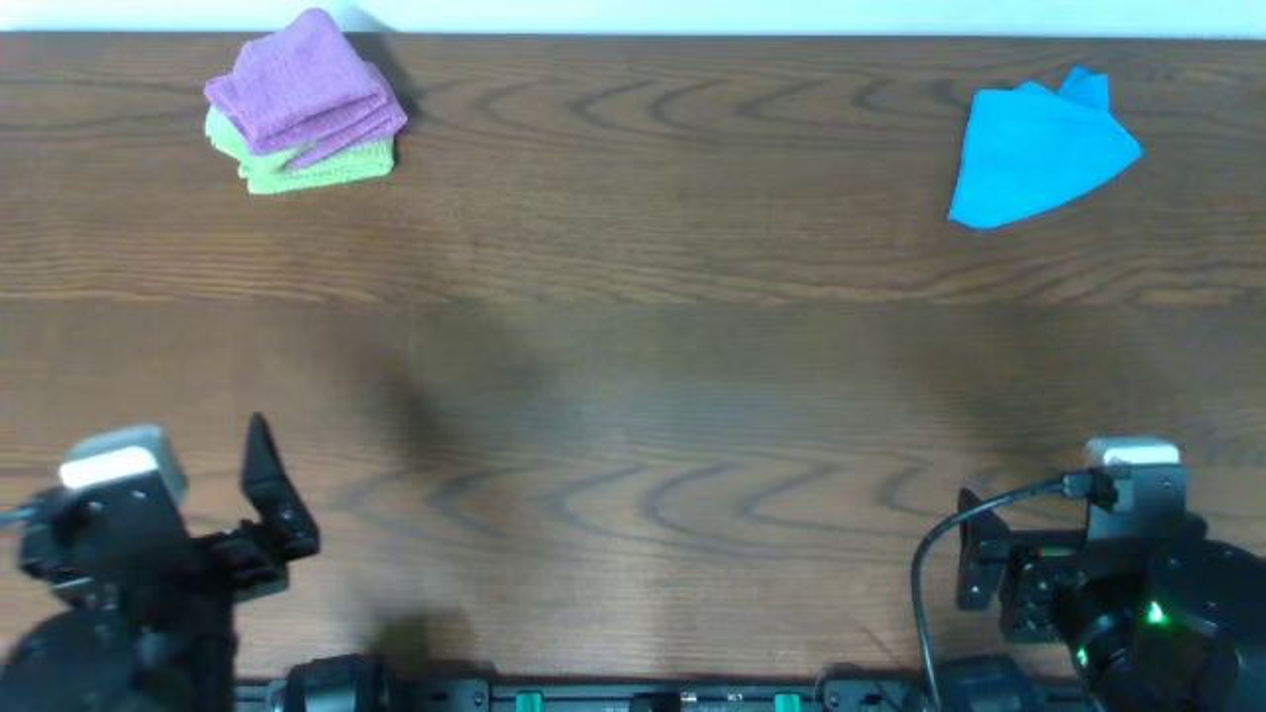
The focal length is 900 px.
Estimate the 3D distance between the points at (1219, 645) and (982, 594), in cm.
17.1
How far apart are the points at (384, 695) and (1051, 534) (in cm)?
49.2
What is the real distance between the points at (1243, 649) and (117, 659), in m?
0.455
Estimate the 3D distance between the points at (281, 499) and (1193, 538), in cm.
45.9
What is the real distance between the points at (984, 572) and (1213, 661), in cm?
15.7
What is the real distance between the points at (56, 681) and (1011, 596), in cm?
47.7
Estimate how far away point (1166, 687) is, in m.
0.416
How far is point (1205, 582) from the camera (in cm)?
40.5
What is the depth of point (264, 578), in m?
0.492
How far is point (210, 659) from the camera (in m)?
0.438
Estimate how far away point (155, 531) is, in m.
0.464
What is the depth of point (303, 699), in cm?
67.8
